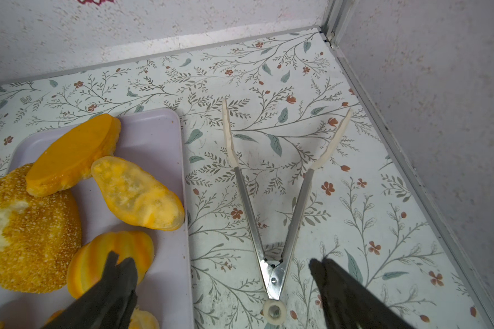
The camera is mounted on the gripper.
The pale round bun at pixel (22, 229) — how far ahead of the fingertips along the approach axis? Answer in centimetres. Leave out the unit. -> 9.2
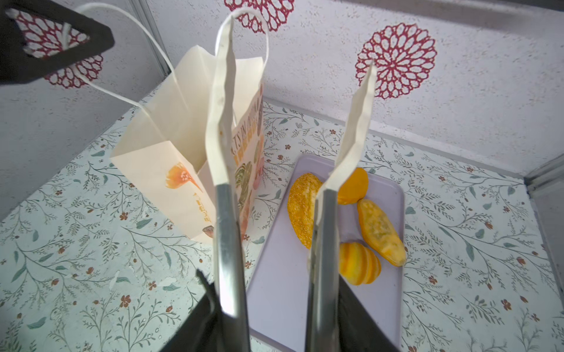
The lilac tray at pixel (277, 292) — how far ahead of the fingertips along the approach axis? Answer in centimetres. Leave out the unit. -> 16.9
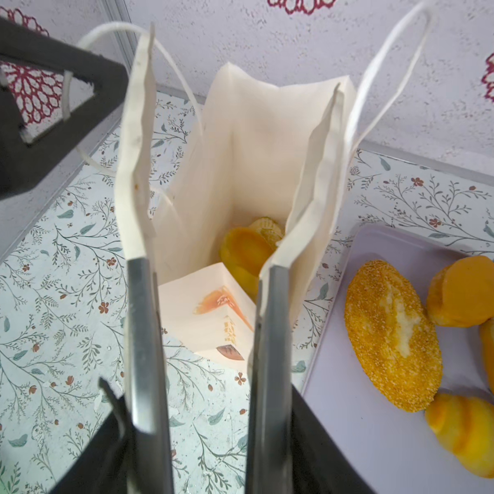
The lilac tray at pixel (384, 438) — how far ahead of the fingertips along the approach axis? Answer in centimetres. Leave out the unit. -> 12.8
